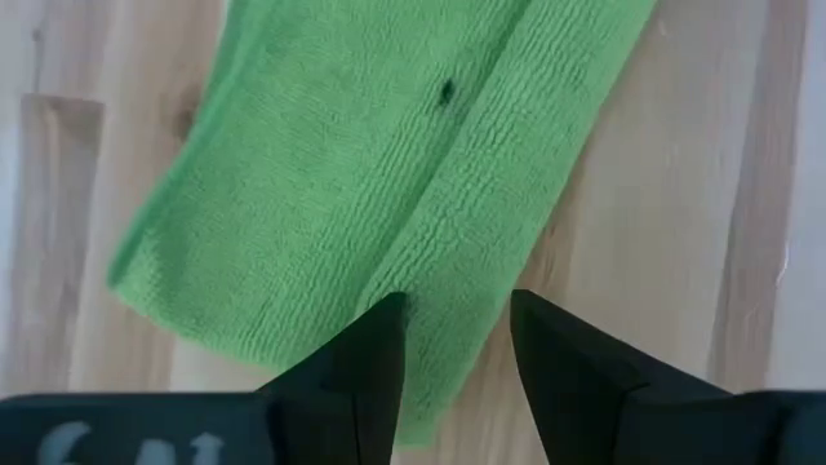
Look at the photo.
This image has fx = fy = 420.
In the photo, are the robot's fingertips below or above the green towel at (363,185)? Below
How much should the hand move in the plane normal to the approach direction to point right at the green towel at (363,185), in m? left 0.026, up 0.027
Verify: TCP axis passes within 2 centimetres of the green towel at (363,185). Nope
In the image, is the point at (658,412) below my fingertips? Yep
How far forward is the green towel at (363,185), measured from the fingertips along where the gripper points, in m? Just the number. 0.026
